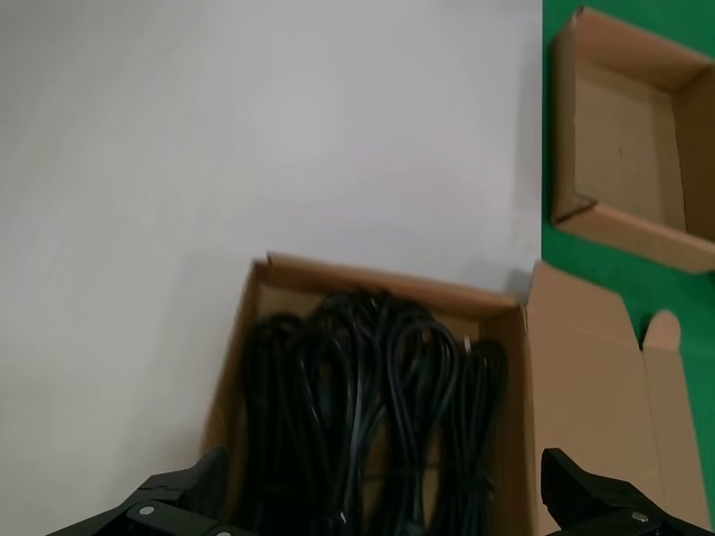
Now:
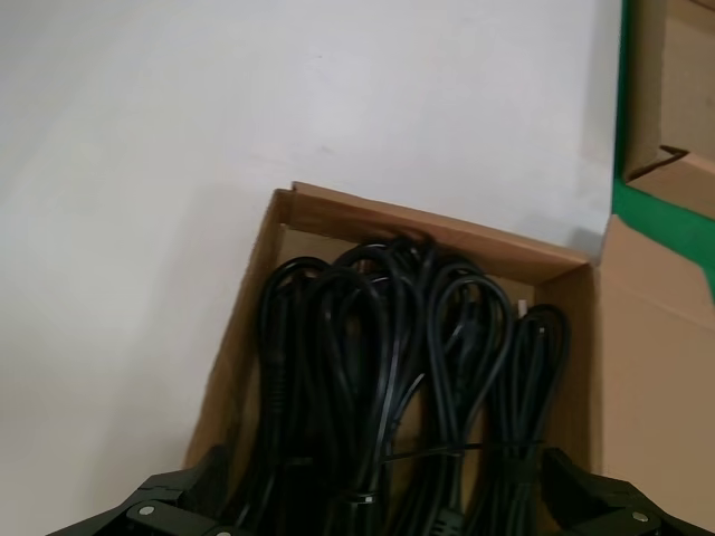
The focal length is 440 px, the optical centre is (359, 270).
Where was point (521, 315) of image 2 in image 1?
[466, 350]
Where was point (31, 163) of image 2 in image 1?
[38, 245]
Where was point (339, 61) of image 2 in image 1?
[302, 138]
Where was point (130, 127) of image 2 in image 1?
[123, 207]
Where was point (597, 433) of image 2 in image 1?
[531, 447]
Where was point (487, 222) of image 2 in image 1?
[436, 270]
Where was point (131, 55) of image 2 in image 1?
[121, 143]
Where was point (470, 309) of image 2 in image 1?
[424, 348]
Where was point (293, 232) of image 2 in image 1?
[270, 289]
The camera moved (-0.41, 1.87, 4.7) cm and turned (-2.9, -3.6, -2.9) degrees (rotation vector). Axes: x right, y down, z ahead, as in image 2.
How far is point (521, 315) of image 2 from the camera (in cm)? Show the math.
Same point in image 1: (466, 350)
Lens distortion: small
With the camera's turn undone = (466, 350) rotated by (2.9, 3.6, 2.9) degrees = (491, 334)
Parallax in x = 491 - 521 = -30 px
Pixels from centre = 491 - 359 = 132 px
Depth = (focal length · move right - pixels from centre · move ahead) / parallax = (440 · (-0.41) - 132 · 4.7) / (-30) = (-180.4 - 620.4) / (-30) = -800.8 / (-30) = 26.7 cm
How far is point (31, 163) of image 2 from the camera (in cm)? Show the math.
Same point in image 1: (38, 245)
Lens distortion: small
With the camera's turn undone = (38, 245) rotated by (2.9, 3.6, 2.9) degrees = (79, 209)
Parallax in x = 79 - 31 = 48 px
Pixels from centre = 79 - 359 = -280 px
Depth = (focal length · move right - pixels from centre · move ahead) / parallax = (440 · (-0.41) - (-280) · 4.7) / 48 = (-180.4 - (-1316)) / 48 = 1135.6 / 48 = 23.7 cm
